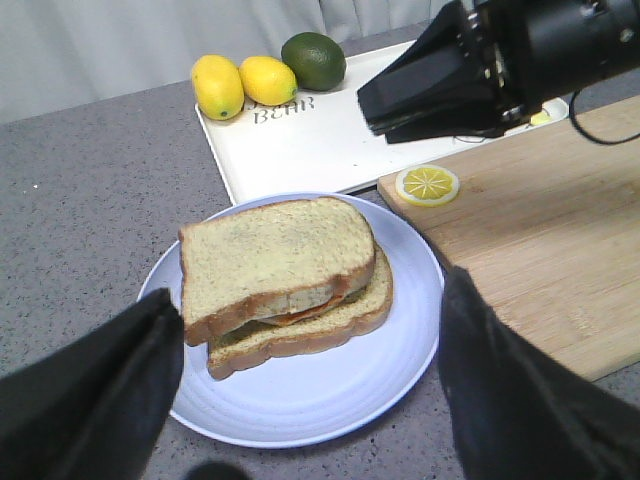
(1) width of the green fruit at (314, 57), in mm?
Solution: 63 mm
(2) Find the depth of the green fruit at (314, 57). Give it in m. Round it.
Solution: 0.59 m
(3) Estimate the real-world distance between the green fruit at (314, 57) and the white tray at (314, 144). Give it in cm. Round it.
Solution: 12 cm
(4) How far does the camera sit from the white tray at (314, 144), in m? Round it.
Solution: 0.55 m
